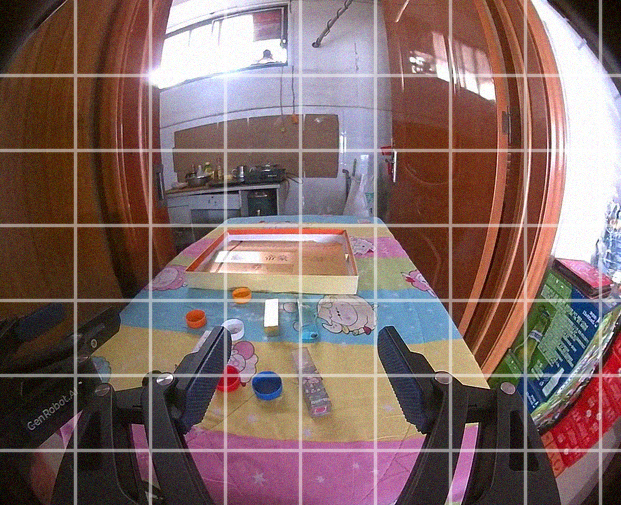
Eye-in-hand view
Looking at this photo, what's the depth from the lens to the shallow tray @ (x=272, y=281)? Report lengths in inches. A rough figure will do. 15 inches
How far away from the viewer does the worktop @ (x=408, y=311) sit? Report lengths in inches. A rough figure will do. 13 inches
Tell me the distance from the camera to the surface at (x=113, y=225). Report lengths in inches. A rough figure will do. 14 inches
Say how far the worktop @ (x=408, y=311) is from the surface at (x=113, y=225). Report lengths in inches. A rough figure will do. 22 inches
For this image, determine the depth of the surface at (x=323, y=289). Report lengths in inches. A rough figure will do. 15 inches
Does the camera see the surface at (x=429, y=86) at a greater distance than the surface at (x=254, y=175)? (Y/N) N
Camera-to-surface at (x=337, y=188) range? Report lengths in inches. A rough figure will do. 90 inches
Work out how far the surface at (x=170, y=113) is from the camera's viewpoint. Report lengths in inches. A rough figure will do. 78 inches
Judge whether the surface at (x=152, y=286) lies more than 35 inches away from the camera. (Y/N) N
